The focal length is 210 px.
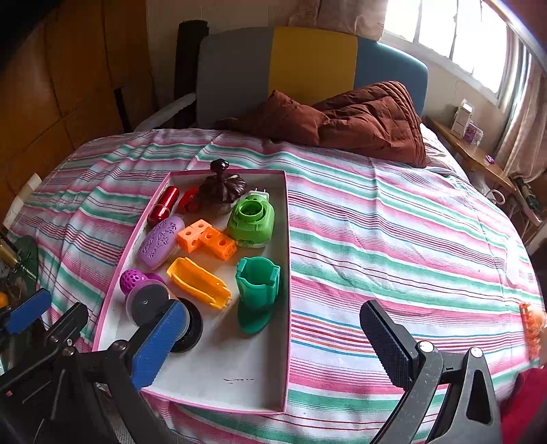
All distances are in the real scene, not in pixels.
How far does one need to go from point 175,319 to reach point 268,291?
0.084 metres

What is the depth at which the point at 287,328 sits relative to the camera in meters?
0.177

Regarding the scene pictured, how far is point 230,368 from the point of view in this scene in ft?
0.526

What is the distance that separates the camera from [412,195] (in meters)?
0.347

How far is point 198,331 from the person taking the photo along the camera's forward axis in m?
0.175

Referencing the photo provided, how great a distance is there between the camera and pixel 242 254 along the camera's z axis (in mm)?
237

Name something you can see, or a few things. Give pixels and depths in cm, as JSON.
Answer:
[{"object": "bed", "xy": [392, 239], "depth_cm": 27.5}, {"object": "grey capsule", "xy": [150, 302], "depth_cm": 13.2}, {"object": "small red block", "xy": [188, 201], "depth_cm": 27.2}, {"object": "purple bumpy toy", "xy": [133, 278], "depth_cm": 16.6}, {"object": "dark brown lid", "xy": [222, 189], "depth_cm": 25.6}]

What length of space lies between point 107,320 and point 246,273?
16.1cm

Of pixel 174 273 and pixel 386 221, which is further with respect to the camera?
pixel 386 221

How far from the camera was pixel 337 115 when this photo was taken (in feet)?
1.542

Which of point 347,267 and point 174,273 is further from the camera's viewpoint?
point 347,267

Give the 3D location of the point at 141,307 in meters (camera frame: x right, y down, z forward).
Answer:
(-0.098, 0.051, 0.129)

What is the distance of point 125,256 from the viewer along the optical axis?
201mm

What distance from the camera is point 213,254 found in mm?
235

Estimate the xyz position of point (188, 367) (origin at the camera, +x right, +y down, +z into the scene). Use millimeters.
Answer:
(-77, 119, 157)

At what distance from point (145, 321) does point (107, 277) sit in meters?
0.153

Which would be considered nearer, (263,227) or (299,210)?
(263,227)

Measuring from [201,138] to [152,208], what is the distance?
0.261m
